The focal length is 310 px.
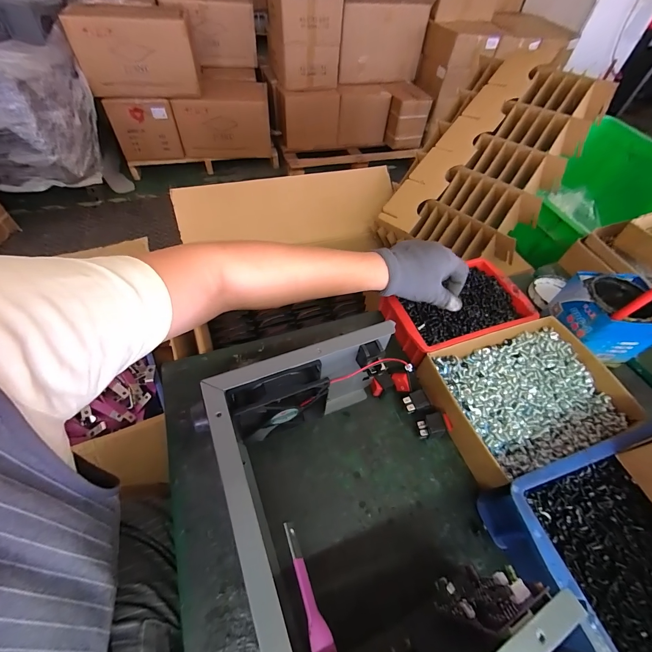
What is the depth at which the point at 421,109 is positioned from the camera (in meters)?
2.006

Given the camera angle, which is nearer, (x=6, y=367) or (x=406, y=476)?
(x=6, y=367)

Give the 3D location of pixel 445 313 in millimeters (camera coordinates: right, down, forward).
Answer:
(165, -17, 433)

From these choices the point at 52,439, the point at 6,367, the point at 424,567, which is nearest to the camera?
the point at 6,367

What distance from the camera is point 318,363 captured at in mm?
302

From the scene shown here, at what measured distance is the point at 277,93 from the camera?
2014 mm

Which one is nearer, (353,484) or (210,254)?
(210,254)

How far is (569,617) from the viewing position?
179 mm

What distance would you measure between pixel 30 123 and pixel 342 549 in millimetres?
2060

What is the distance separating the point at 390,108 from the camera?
198.1 cm

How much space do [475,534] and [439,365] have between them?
18.2cm

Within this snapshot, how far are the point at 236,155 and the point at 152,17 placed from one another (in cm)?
68.5

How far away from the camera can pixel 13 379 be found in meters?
0.171

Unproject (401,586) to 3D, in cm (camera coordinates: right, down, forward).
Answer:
(7.2, 24.8, 30.0)

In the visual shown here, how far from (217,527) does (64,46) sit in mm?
2282

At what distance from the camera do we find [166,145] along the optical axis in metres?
1.843

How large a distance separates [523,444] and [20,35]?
2.549 metres

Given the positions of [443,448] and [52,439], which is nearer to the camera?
[52,439]

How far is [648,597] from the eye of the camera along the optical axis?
28.3 cm

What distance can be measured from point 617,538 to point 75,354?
0.492 m

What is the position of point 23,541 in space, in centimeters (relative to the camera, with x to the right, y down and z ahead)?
(-16.8, 12.0, 17.5)

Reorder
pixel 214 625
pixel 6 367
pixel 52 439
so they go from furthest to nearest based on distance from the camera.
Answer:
pixel 214 625 → pixel 52 439 → pixel 6 367

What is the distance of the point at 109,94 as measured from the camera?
1633 mm
